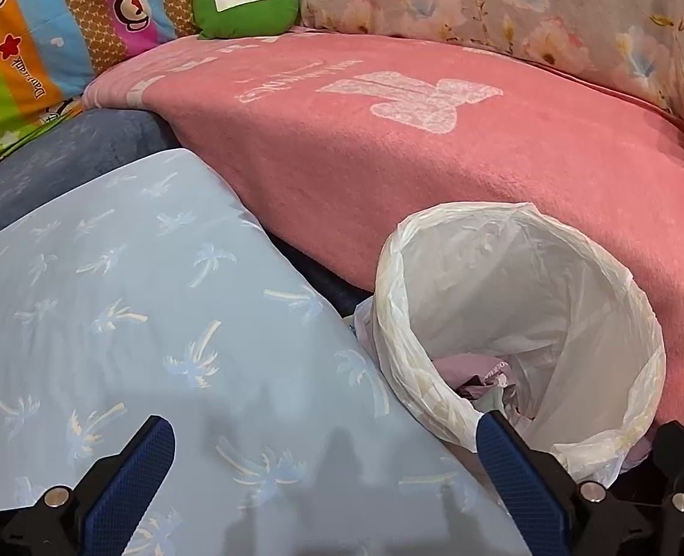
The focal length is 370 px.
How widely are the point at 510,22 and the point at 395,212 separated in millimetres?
725

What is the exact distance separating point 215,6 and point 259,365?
120.3 cm

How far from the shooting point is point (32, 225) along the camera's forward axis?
14.27 inches

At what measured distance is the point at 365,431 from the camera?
195 mm

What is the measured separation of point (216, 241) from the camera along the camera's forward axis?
31.6 cm

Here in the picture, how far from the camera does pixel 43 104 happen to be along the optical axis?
2.205 feet

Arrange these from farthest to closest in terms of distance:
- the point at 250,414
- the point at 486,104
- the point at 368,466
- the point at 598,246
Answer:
the point at 486,104
the point at 598,246
the point at 250,414
the point at 368,466

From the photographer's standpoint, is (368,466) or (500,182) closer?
(368,466)

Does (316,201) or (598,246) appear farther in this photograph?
(316,201)

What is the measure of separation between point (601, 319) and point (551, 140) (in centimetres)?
24.2

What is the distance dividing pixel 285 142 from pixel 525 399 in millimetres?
450

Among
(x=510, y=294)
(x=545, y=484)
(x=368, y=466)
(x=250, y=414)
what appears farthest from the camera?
(x=510, y=294)

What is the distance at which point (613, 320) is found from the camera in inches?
10.72

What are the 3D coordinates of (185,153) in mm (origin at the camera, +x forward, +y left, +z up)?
(467, 216, 179)

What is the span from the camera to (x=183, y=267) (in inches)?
11.55

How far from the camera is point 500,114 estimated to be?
1.465 ft

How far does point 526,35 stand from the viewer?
2.285ft

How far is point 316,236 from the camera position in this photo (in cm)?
53.0

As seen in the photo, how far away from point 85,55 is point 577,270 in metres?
1.18

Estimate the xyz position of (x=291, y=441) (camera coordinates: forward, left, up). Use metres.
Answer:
(0.192, 0.028, -0.091)

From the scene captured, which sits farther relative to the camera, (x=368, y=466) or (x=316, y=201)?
(x=316, y=201)

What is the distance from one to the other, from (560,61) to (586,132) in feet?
1.47

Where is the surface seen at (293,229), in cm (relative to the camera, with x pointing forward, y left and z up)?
(55.7, 7.3, 7.4)
